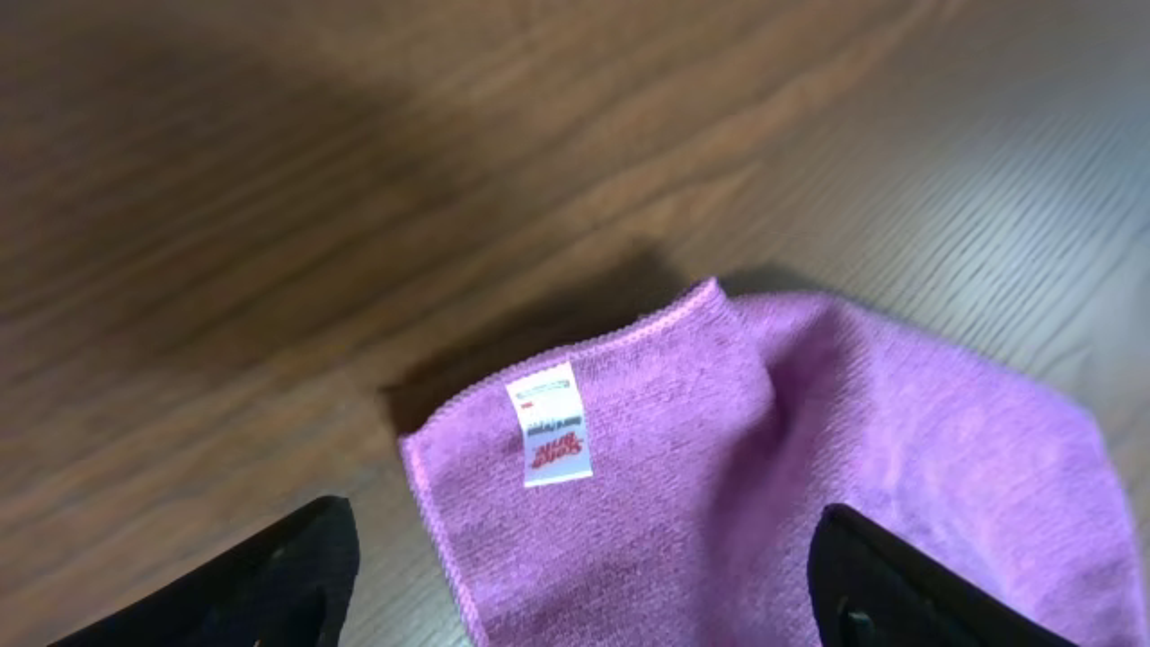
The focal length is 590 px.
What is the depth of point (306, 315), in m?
0.171
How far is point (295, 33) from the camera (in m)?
0.178
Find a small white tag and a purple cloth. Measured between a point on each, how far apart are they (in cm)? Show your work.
Small white tag: at (545, 394), depth ≈ 17.3 cm
Purple cloth: at (780, 405), depth ≈ 20.3 cm
Difference across the image ≈ 8.0 cm
Depth difference = 20.3 - 17.3 = 3.0 cm
Distance = √(difference across the image² + depth difference²) = √(8.0² + 3.0²) = 8.5 cm
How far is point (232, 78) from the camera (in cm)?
17.1
